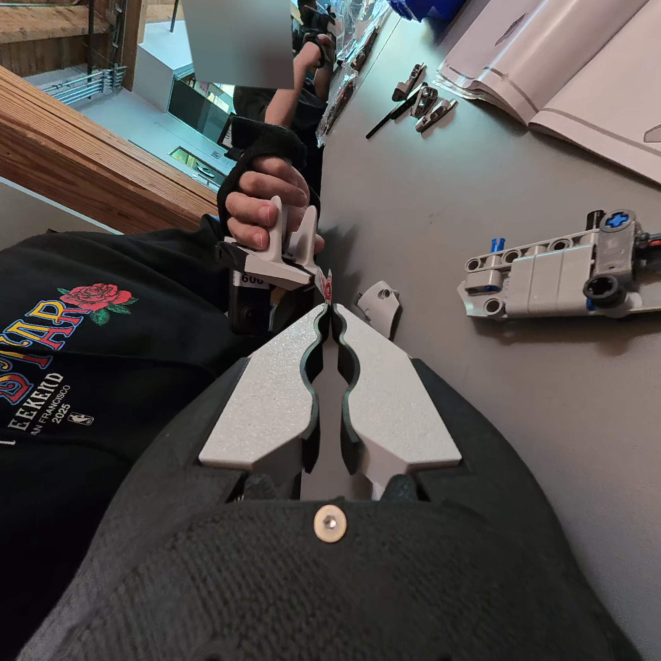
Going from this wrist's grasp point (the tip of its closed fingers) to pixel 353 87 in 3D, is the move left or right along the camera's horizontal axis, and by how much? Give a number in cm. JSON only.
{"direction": "right", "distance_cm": 5.1}

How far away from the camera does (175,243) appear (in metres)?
0.44

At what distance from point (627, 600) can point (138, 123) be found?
563.4 centimetres

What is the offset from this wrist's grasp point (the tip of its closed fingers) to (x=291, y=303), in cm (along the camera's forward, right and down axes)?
(21.5, -5.1, -2.2)

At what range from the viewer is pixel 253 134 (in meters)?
0.23

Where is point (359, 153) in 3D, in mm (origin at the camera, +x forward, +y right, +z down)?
(392, 41, -250)

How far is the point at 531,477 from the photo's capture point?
6.1cm

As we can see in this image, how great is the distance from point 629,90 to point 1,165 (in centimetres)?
110.0

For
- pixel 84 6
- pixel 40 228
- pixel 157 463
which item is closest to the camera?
pixel 157 463

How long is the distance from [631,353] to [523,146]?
124mm

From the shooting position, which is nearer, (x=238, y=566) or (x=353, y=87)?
(x=238, y=566)

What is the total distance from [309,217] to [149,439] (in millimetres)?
247

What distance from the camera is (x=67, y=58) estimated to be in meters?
3.44

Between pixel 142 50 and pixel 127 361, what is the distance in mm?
5936

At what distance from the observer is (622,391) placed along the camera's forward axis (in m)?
0.08

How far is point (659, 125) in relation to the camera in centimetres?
9.5

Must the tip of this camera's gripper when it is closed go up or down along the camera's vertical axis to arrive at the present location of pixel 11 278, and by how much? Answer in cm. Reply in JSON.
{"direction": "up", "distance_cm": 4.2}

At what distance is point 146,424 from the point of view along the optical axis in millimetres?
266

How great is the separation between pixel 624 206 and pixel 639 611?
0.12 m

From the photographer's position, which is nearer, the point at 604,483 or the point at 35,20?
the point at 604,483

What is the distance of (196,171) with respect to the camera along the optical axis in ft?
13.89

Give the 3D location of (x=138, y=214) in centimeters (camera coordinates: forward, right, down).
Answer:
(74.7, -51.6, -31.1)

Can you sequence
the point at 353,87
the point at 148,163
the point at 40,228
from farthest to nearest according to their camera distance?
the point at 40,228, the point at 148,163, the point at 353,87

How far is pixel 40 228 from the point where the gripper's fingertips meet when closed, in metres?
3.10

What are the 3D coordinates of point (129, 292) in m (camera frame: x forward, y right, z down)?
(0.347, -0.251, -0.048)

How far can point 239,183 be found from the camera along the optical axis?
23.4 cm

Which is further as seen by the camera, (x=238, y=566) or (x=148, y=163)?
(x=148, y=163)
